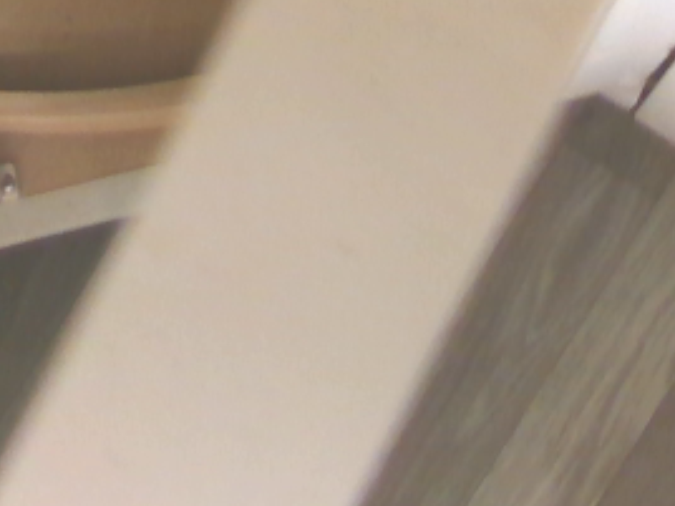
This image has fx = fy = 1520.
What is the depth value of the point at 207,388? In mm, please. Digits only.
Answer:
91
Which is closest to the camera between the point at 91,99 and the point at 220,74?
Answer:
point at 220,74
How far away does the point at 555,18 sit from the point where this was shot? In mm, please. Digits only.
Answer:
90
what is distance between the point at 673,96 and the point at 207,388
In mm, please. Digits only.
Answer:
720
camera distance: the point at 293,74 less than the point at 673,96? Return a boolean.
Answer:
True
